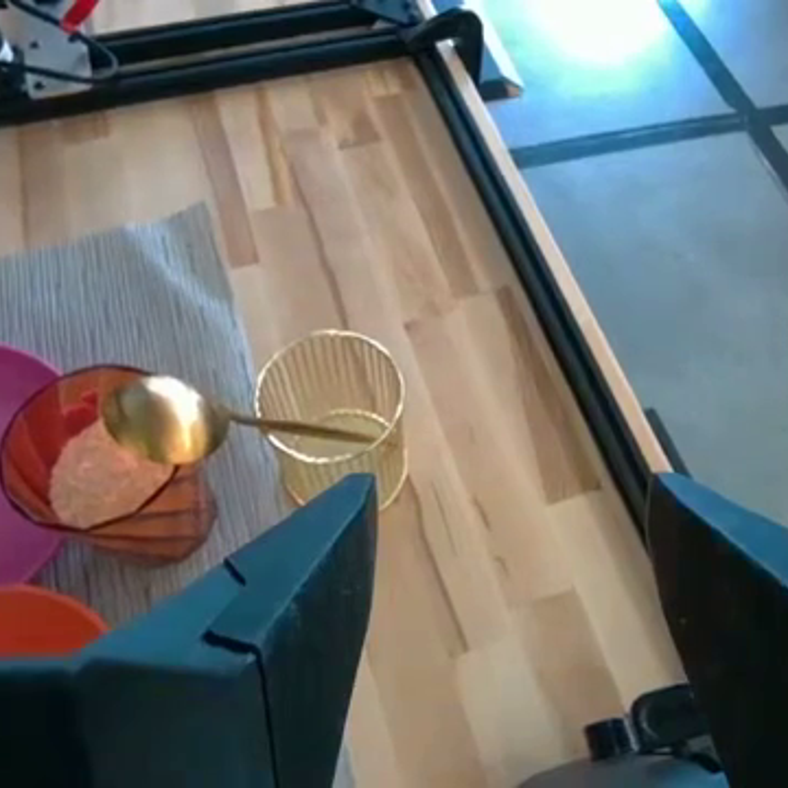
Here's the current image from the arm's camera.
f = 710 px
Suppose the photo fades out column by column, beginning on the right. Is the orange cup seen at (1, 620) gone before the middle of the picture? no
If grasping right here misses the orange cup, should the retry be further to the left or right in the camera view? left
